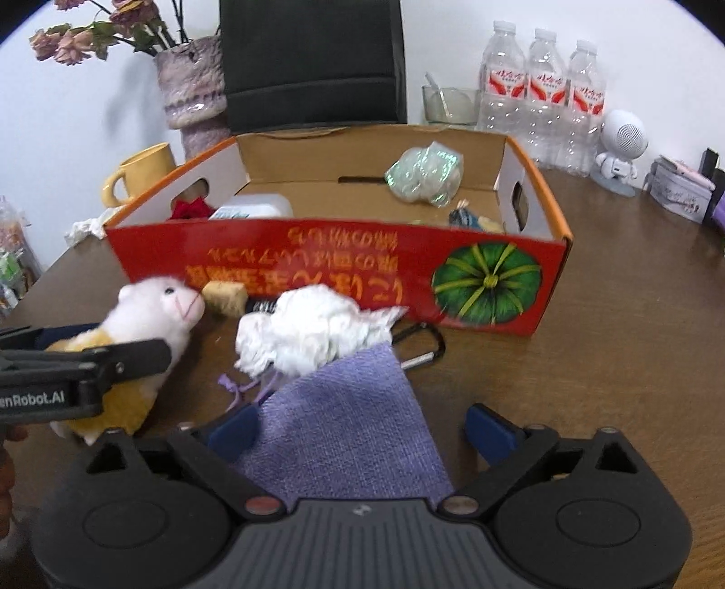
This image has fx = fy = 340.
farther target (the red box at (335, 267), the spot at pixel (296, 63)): The spot at pixel (296, 63).
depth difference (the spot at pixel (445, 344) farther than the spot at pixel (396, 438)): 70 mm.
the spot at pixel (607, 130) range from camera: 340 mm.
